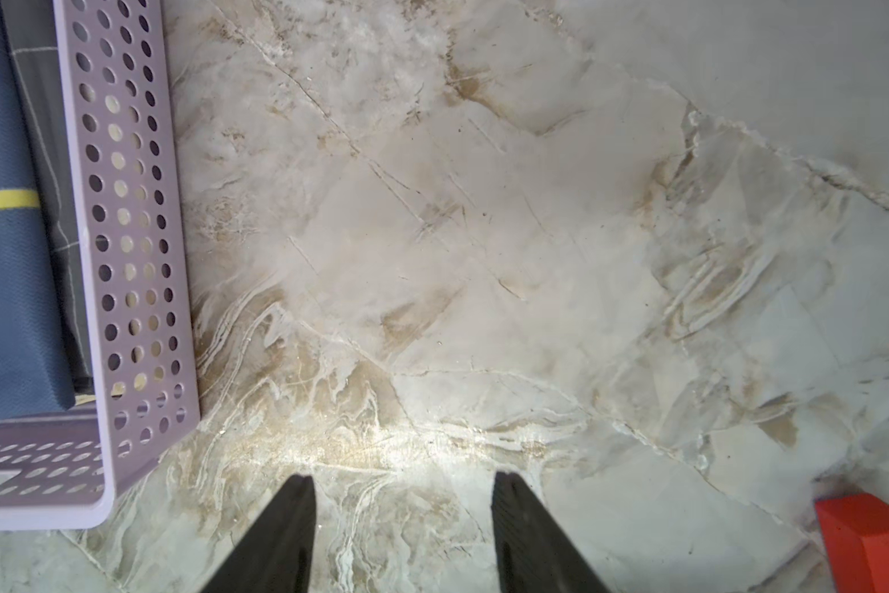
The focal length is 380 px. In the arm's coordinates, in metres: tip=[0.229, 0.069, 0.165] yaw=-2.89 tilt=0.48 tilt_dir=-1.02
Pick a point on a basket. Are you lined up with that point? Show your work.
Basket: pixel (127, 201)
Where the gripper would land: (445, 359)
Error right in the image: about -0.175 m
Error up in the image: about 0.088 m
Image right, in the arm's axes = (cos(yaw), sin(yaw)) = (cos(-2.89), sin(-2.89)) = (-0.969, -0.249)
Image up, in the arm's axes = (-sin(yaw), cos(yaw)) = (0.249, -0.969)
Move = error right * image right + error up * image up = -0.175 * (-0.969, -0.249) + 0.088 * (0.249, -0.969) = (0.191, -0.042) m
Target = tip + move = (0.229, 0.069) + (0.191, -0.042) = (0.420, 0.027) m
Length of the move = sqrt(0.191^2 + (-0.042)^2) = 0.196 m
Lined up (within 0.02 m)? 0.196 >= 0.02, so no
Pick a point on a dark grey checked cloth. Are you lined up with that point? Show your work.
Dark grey checked cloth: pixel (37, 141)
Where the gripper would land: (445, 359)
Error right in the image: about -0.217 m
Error up in the image: about 0.117 m
Image right, in the arm's axes = (cos(yaw), sin(yaw)) = (cos(-2.89), sin(-2.89)) = (-0.969, -0.249)
Image up, in the arm's axes = (-sin(yaw), cos(yaw)) = (0.249, -0.969)
Move = error right * image right + error up * image up = -0.217 * (-0.969, -0.249) + 0.117 * (0.249, -0.969) = (0.239, -0.059) m
Target = tip + move = (0.229, 0.069) + (0.239, -0.059) = (0.468, 0.010) m
Length of the move = sqrt(0.239^2 + (-0.059)^2) = 0.246 m
Lined up (within 0.02 m)? 0.246 >= 0.02, so no
